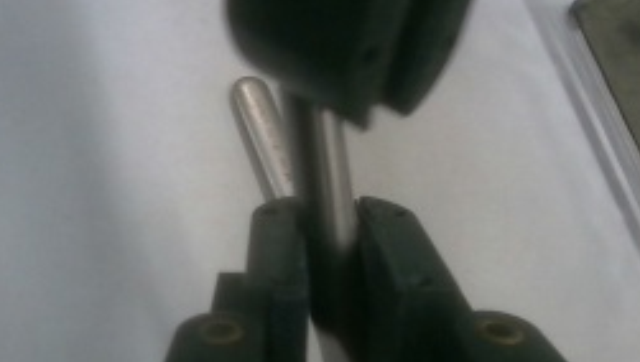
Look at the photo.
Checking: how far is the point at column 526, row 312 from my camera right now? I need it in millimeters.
190 millimeters
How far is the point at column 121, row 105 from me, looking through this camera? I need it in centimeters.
16.0 centimeters
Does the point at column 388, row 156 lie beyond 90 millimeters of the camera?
yep
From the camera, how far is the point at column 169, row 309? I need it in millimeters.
142 millimeters
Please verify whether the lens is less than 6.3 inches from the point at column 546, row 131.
nope
